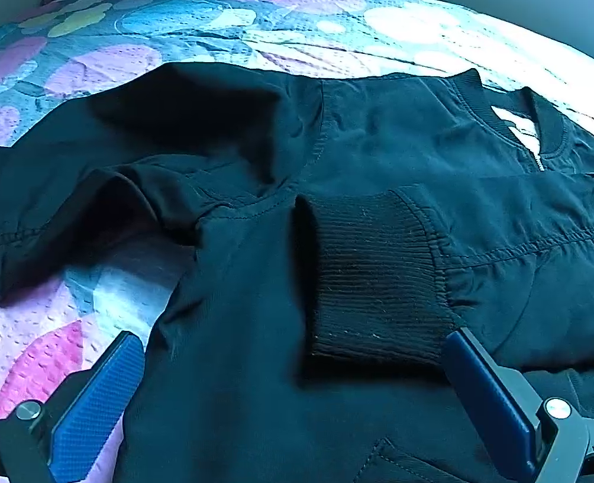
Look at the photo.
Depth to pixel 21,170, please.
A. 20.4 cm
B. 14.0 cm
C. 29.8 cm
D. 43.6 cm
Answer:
A
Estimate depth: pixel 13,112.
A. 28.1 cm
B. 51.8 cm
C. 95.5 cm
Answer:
A
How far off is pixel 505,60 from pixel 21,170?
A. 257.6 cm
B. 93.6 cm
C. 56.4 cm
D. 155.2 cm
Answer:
C
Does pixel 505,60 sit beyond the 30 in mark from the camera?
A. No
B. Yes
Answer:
A
